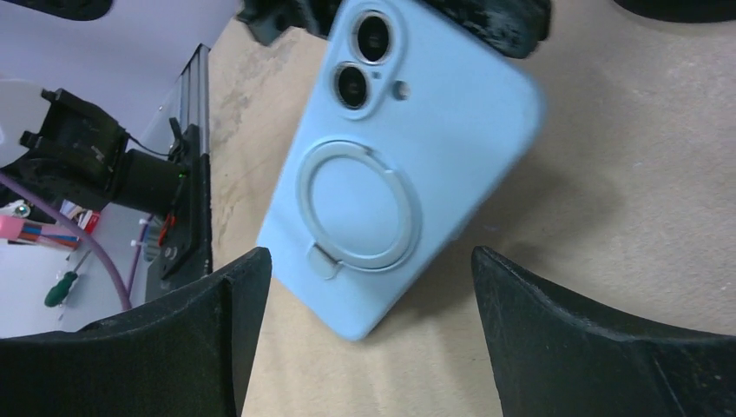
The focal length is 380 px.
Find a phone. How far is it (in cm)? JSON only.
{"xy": [420, 125], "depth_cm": 12.4}
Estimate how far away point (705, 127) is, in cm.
12.5
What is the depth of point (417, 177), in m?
0.131
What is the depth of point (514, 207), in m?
0.163
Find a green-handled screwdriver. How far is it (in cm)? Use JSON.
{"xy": [57, 294], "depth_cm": 69.0}
